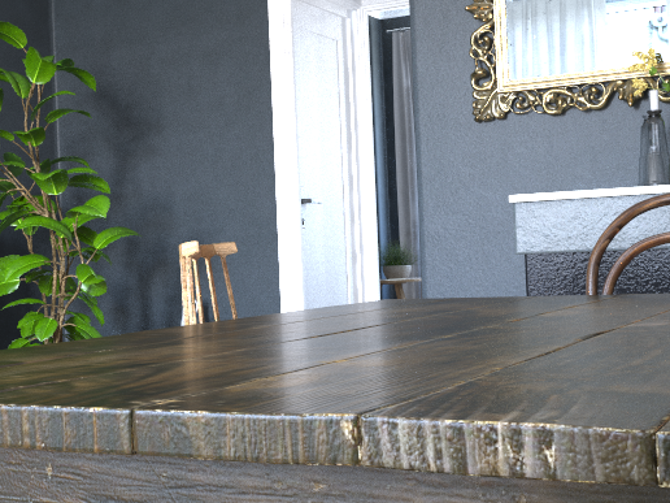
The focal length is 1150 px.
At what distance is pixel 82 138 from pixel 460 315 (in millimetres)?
4769

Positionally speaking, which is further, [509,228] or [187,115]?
[187,115]

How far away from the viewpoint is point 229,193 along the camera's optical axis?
577 cm

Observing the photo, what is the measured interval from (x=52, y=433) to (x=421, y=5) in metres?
3.54

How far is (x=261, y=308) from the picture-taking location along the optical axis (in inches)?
224

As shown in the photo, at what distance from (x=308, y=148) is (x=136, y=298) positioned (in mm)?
1194

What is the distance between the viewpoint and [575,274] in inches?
131

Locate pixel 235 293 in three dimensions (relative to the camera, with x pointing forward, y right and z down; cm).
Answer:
(576, -50, 21)

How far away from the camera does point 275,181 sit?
5615 millimetres

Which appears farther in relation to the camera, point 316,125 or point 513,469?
point 316,125

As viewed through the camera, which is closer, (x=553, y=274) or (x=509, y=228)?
(x=553, y=274)

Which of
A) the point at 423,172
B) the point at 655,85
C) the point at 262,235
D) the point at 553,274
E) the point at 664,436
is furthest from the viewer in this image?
the point at 262,235

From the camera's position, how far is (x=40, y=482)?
98 cm

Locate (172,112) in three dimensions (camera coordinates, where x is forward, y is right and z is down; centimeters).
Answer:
(590, -84, -72)

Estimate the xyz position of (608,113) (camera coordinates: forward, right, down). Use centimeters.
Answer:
(386, 89, -45)

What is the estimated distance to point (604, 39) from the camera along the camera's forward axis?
12.6 ft

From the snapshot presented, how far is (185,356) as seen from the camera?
1129 millimetres

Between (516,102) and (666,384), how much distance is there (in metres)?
3.28

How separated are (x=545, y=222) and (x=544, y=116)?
0.72 meters

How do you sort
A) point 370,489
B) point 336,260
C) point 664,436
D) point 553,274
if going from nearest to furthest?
point 664,436, point 370,489, point 553,274, point 336,260

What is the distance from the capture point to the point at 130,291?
6.03 metres

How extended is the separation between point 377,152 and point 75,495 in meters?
9.48

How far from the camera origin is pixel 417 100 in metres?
4.14
